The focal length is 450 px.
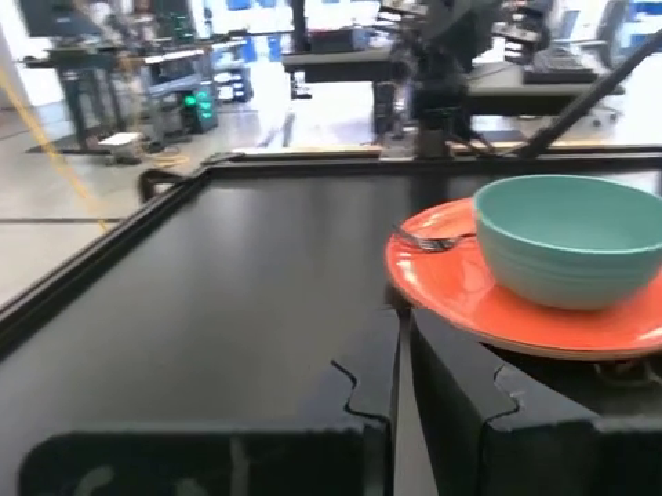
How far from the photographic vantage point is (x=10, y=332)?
391 millimetres

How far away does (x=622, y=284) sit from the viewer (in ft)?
0.851

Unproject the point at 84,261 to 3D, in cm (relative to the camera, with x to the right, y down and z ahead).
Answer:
(-25.2, 1.4, 47.7)

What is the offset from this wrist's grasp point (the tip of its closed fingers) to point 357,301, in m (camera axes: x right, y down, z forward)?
(0.005, 0.026, 0.280)

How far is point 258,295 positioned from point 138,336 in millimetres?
103

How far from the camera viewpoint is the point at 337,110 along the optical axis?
12.117 ft

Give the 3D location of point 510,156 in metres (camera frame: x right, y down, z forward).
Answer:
(0.269, -0.137, 0.648)

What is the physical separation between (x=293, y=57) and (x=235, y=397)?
990 mm

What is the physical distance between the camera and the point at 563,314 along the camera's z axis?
1.044 feet

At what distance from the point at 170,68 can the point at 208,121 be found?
608mm

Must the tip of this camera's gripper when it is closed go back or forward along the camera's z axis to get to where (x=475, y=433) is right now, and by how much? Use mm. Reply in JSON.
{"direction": "back", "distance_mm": 47}

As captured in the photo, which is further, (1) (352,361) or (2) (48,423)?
(2) (48,423)

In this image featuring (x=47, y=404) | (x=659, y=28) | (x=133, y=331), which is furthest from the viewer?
(x=659, y=28)

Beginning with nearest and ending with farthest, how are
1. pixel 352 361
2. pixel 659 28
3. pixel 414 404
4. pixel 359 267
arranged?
1. pixel 352 361
2. pixel 414 404
3. pixel 359 267
4. pixel 659 28

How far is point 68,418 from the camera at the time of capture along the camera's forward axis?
0.303m

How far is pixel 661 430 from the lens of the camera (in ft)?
0.104

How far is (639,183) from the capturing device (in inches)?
21.66

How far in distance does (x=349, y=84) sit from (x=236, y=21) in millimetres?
4363

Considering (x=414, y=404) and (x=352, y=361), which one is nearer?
(x=352, y=361)

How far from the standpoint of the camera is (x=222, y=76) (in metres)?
5.011

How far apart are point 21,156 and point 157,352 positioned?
5.204 m

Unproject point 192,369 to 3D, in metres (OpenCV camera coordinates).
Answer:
(-0.100, 0.089, 0.332)

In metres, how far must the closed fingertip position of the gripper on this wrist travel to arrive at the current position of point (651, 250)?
0.222

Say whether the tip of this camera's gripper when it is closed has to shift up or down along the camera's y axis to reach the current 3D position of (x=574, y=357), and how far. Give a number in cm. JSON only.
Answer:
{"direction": "down", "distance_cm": 4.8}

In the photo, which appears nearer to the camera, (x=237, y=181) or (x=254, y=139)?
(x=237, y=181)

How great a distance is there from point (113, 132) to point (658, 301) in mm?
4519

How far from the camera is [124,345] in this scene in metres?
0.368
